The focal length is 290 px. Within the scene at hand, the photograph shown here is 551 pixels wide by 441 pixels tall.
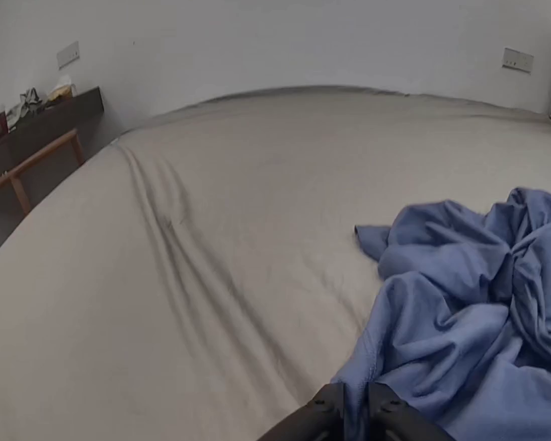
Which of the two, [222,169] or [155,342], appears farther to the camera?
[222,169]

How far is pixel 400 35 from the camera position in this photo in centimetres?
97.8

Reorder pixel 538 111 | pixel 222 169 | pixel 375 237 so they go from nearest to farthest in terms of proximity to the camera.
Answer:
pixel 375 237 < pixel 222 169 < pixel 538 111

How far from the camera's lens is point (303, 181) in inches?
17.42

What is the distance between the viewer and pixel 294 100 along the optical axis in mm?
1034

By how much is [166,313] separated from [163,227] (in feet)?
0.540

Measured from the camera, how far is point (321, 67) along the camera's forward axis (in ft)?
3.666

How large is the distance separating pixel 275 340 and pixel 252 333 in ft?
0.072

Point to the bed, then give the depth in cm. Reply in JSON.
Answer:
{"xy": [185, 296], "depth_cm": 27.7}

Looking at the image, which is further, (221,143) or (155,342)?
(221,143)

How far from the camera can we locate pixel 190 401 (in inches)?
7.22

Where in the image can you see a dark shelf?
(28,142)

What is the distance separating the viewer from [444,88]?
3.473ft

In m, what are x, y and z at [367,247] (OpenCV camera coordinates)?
(0.095, 0.027, 0.284)

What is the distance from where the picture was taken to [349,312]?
22.6 cm

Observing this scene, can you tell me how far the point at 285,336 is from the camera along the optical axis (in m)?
0.219

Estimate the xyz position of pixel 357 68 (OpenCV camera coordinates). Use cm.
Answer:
(30.4, -66.1, 109.4)

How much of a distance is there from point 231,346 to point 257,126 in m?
0.653
